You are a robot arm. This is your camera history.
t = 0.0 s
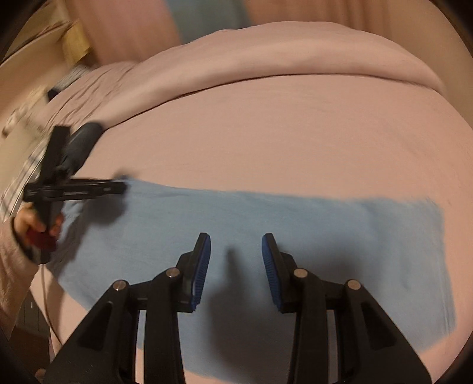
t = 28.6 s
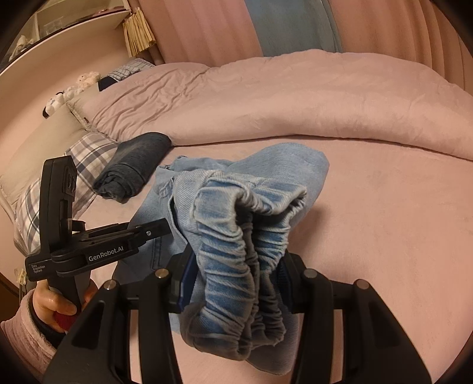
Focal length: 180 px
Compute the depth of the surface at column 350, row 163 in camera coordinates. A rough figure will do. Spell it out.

twenty-six centimetres

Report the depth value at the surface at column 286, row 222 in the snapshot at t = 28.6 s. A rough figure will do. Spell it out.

ten centimetres

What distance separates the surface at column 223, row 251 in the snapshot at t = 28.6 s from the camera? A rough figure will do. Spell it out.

eight centimetres

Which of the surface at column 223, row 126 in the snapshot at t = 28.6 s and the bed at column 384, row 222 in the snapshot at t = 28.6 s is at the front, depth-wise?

the bed at column 384, row 222 in the snapshot at t = 28.6 s

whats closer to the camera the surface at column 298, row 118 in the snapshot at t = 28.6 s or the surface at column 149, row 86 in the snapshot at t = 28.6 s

the surface at column 298, row 118 in the snapshot at t = 28.6 s

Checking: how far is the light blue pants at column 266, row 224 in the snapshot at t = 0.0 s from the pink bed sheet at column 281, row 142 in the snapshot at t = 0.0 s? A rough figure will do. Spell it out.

fourteen centimetres

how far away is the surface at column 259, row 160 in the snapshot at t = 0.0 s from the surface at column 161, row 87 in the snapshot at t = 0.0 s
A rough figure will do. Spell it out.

forty centimetres

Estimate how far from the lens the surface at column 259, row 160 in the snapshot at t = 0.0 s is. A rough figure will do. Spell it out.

twenty-seven centimetres

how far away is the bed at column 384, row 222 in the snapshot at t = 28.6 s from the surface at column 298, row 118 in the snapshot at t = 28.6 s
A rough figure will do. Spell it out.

twenty-four centimetres

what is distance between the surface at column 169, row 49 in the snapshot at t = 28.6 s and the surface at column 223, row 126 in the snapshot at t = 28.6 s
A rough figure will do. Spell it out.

one hundred twenty-six centimetres

